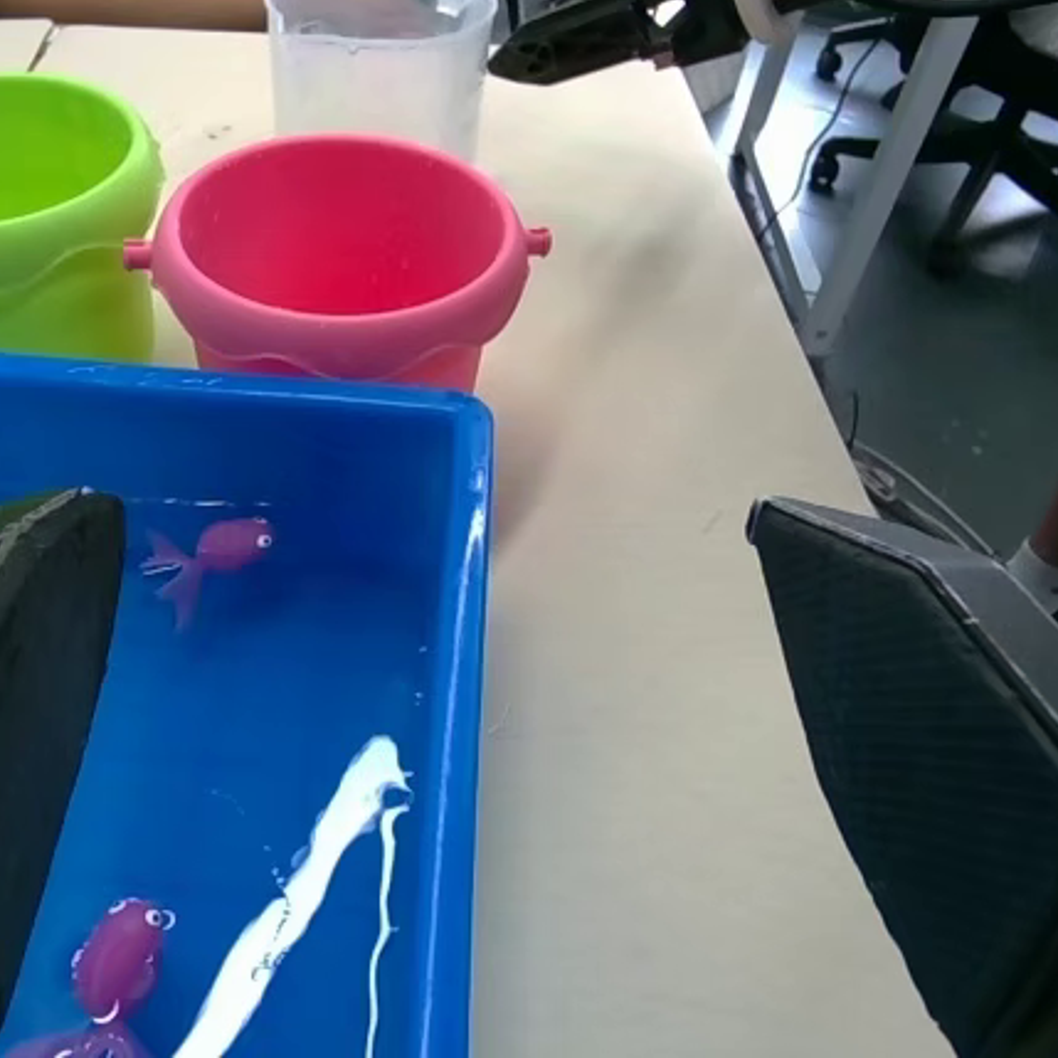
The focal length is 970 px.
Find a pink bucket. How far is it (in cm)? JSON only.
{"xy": [279, 242], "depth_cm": 35.1}
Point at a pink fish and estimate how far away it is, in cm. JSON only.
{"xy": [230, 546], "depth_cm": 30.7}
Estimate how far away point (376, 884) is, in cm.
23.8
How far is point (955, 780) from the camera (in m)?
0.066
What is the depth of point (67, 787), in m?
0.080
